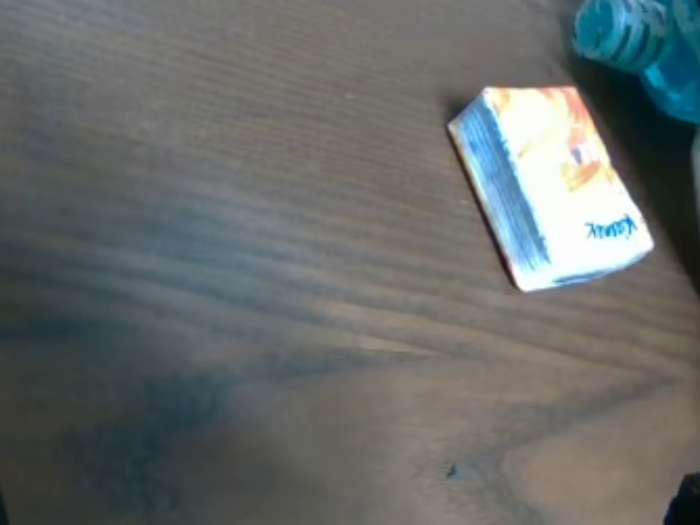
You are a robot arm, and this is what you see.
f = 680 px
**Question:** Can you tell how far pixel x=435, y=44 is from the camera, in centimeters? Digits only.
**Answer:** 28.3

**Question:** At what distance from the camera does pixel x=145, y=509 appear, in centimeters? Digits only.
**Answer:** 16.1

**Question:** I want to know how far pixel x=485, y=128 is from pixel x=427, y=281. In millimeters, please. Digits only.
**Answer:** 61

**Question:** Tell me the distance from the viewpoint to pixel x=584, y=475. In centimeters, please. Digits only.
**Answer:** 22.9

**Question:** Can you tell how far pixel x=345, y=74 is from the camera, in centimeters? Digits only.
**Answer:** 25.2

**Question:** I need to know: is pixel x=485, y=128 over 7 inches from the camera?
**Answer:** yes

